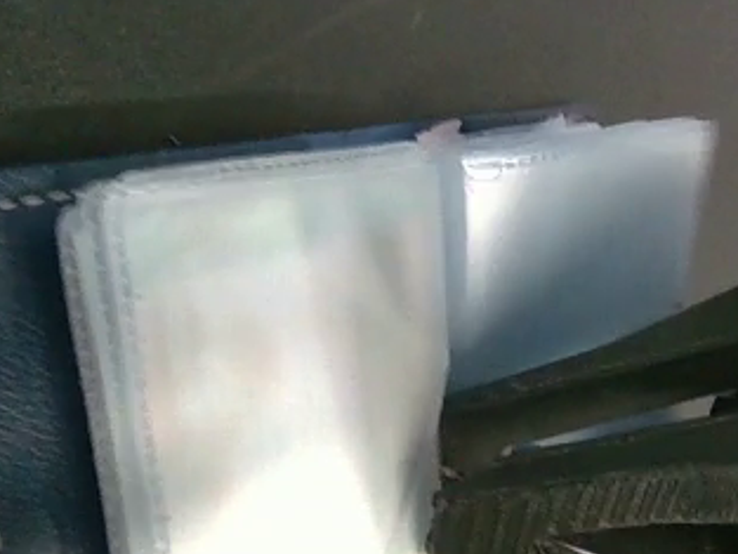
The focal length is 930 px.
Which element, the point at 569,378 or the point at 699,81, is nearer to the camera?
the point at 569,378

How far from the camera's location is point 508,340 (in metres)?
0.15

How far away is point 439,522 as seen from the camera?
0.436 feet

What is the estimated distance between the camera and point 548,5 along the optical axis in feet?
0.64

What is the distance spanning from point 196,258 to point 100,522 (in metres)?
0.03

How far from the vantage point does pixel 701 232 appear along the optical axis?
282 millimetres

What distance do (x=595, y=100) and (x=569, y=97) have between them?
1.4 cm

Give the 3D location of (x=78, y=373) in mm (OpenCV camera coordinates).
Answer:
(-31, 10, 99)

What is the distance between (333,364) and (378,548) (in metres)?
0.03

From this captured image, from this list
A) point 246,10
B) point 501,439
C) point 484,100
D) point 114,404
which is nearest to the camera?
point 114,404

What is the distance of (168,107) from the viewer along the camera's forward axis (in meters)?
0.12

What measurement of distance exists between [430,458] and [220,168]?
59mm

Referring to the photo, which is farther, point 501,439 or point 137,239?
point 501,439

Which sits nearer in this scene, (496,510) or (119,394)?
(119,394)

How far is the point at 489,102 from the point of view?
178mm

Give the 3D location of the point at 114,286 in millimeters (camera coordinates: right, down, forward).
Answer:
(-25, 1, 94)

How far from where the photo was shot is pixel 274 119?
131 mm

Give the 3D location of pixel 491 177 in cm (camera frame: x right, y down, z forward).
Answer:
(1.9, -1.5, 14.4)

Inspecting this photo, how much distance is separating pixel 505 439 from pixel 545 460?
0.69 inches

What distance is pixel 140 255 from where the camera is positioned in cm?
9.6

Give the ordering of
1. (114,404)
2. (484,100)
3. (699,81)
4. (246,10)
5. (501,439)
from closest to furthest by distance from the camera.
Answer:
(114,404)
(246,10)
(501,439)
(484,100)
(699,81)

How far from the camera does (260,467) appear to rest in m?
0.11

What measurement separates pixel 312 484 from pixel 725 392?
0.07m
